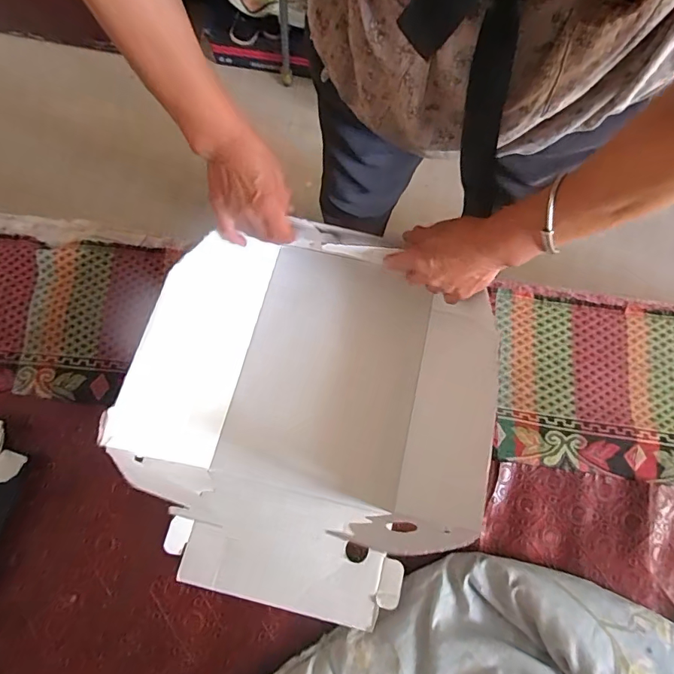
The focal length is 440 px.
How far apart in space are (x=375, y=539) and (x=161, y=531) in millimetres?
254

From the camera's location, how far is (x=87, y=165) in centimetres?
127.9

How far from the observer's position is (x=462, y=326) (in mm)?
516

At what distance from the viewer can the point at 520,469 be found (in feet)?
1.683

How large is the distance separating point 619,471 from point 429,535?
26.8 centimetres

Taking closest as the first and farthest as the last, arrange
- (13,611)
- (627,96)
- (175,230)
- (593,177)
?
1. (593,177)
2. (627,96)
3. (13,611)
4. (175,230)

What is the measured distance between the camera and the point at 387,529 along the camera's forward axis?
1.416ft

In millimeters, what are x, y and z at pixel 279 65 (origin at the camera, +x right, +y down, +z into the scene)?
(-161, -770, 1262)

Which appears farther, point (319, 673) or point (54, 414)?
point (54, 414)

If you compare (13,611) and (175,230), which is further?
(175,230)

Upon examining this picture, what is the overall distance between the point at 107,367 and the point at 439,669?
20.08 inches

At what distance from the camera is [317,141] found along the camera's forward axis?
4.477ft

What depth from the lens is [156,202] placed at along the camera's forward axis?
1272mm

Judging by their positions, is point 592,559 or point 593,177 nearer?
point 593,177

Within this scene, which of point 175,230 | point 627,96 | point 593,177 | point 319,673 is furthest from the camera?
point 175,230

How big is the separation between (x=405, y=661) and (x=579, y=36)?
566 mm

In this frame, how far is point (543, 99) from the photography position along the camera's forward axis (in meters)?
0.351

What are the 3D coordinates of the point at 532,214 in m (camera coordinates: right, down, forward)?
(0.165, -0.104, 0.365)

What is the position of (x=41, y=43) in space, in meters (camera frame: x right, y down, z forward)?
(-0.861, -0.858, 1.333)

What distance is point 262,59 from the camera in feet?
4.048

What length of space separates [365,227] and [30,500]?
0.703 metres

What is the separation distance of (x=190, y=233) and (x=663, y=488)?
1214mm

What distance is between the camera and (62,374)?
0.564m
